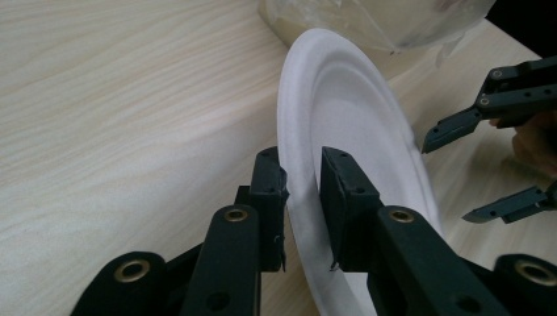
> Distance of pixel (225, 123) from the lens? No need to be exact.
around 21 cm
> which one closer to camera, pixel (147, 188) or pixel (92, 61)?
pixel (147, 188)
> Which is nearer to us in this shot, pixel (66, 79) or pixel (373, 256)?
pixel (373, 256)
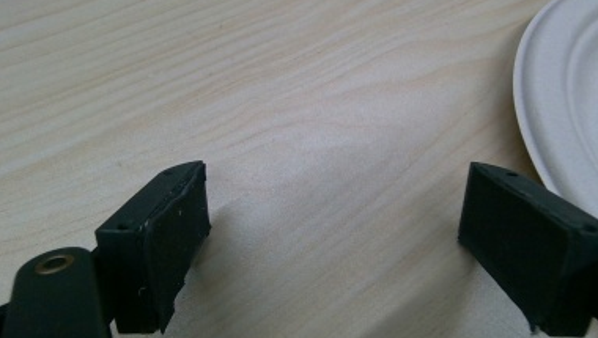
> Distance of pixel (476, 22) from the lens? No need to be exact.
around 15 cm
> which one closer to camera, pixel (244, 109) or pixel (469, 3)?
pixel (244, 109)
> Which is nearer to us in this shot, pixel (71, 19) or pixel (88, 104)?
pixel (88, 104)
